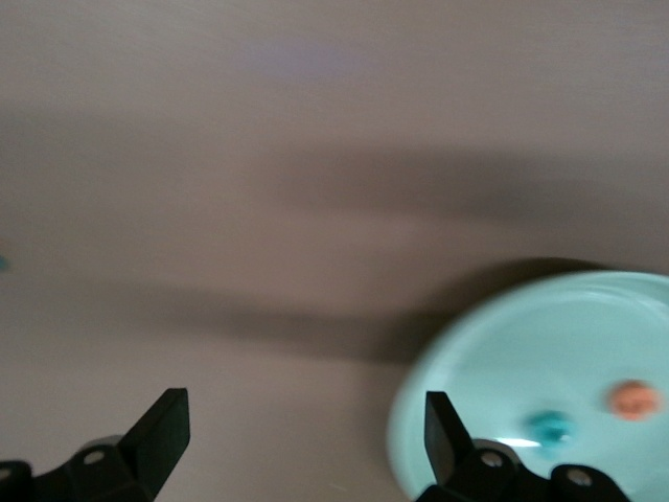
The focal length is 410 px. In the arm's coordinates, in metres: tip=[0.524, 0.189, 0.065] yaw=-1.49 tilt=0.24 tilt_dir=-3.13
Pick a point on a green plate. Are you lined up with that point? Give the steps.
Green plate: pixel (502, 357)
Where the gripper would land: (318, 315)
Error right in the image ~ 0.104 m
Error up in the image ~ -0.024 m
Image right, in the arm's axes = (cos(yaw), sin(yaw)) = (cos(-1.49), sin(-1.49)) = (0.081, -0.997)
Image up, in the arm's axes = (-sin(yaw), cos(yaw)) = (0.997, 0.081)
Move = error right * image right + error up * image up = 0.104 * (0.081, -0.997) + (-0.024) * (0.997, 0.081) = (-0.016, -0.106) m
Goal = tip + move = (0.524, 0.189) + (-0.016, -0.106) = (0.508, 0.083) m
Length of the move = sqrt((-0.016)**2 + (-0.106)**2) = 0.107 m
Lined up (within 0.02 m)? 0.107 >= 0.02, so no
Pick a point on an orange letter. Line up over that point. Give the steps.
Orange letter: pixel (635, 397)
Where the gripper would land: (318, 315)
Error right in the image ~ 0.186 m
Error up in the image ~ -0.052 m
Image right, in the arm's axes = (cos(yaw), sin(yaw)) = (cos(-1.49), sin(-1.49)) = (0.081, -0.997)
Image up, in the arm's axes = (-sin(yaw), cos(yaw)) = (0.997, 0.081)
Move = error right * image right + error up * image up = 0.186 * (0.081, -0.997) + (-0.052) * (0.997, 0.081) = (-0.037, -0.190) m
Goal = tip + move = (0.524, 0.189) + (-0.037, -0.190) = (0.487, -0.001) m
Length of the move = sqrt((-0.037)**2 + (-0.190)**2) = 0.194 m
Lined up to begin with (within 0.02 m)? 0.194 >= 0.02, so no
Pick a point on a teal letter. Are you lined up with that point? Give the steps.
Teal letter: pixel (546, 425)
Where the gripper would land: (318, 315)
Error right in the image ~ 0.137 m
Error up in the image ~ -0.071 m
Image right, in the arm's axes = (cos(yaw), sin(yaw)) = (cos(-1.49), sin(-1.49)) = (0.081, -0.997)
Image up, in the arm's axes = (-sin(yaw), cos(yaw)) = (0.997, 0.081)
Move = error right * image right + error up * image up = 0.137 * (0.081, -0.997) + (-0.071) * (0.997, 0.081) = (-0.060, -0.142) m
Goal = tip + move = (0.524, 0.189) + (-0.060, -0.142) = (0.464, 0.047) m
Length of the move = sqrt((-0.060)**2 + (-0.142)**2) = 0.154 m
Lined up (within 0.02 m)? 0.154 >= 0.02, so no
